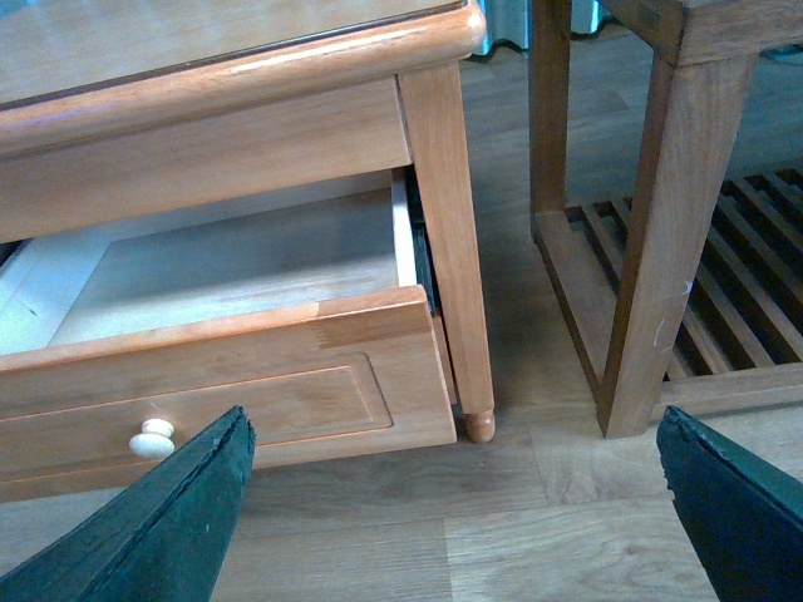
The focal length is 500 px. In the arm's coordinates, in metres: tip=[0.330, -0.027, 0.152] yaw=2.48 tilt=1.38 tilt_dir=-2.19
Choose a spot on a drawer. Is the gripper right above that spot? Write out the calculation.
Drawer: at (196, 341)
Going straight down, the gripper lands: below the picture
Gap right in the picture ≈ -0.138 m
Gap up in the picture ≈ 0.126 m
Picture right, in the arm's axes = (cos(yaw), sin(yaw)) = (cos(2.48), sin(2.48)) = (-0.789, 0.614)
Picture up, in the arm's axes = (-sin(yaw), cos(yaw)) = (-0.614, -0.789)
Move = gap right * picture right + gap up * picture up = -0.138 * (-0.789, 0.614) + 0.126 * (-0.614, -0.789) = (0.032, -0.184) m
Target = tip + move = (0.330, -0.027) + (0.032, -0.184) = (0.362, -0.211) m
Distance to move = sqrt(0.032^2 + (-0.184)^2) = 0.187 m
Lined up (within 0.02 m)? 0.187 >= 0.02, so no
